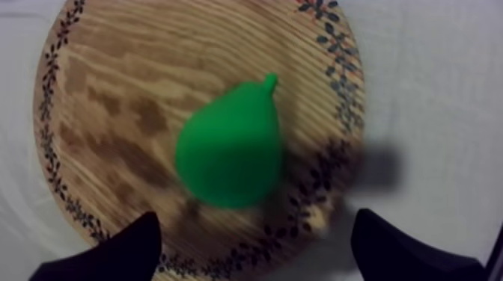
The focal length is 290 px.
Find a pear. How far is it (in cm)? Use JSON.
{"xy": [227, 153], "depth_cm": 16.7}
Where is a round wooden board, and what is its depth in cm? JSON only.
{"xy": [142, 58], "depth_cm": 23.4}
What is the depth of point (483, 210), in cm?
19.1
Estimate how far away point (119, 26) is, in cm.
23.5
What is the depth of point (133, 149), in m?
0.243
